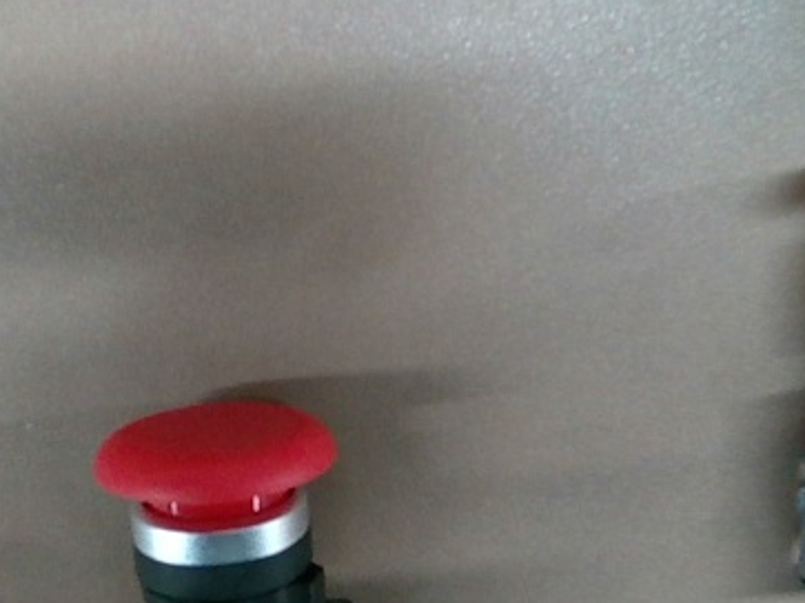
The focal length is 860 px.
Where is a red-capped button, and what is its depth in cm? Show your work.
Location: (211, 462)
Edges: (96, 463), (331, 463)
Span in the image = 331 - 96 = 235 px
Physical span: about 3.8 cm
Depth = focal length * physical span / span in the image = 860 * 3.8 / 235 = 13.9 cm
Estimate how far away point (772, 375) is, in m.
0.149
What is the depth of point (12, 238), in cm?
15.3
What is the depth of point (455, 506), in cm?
16.1
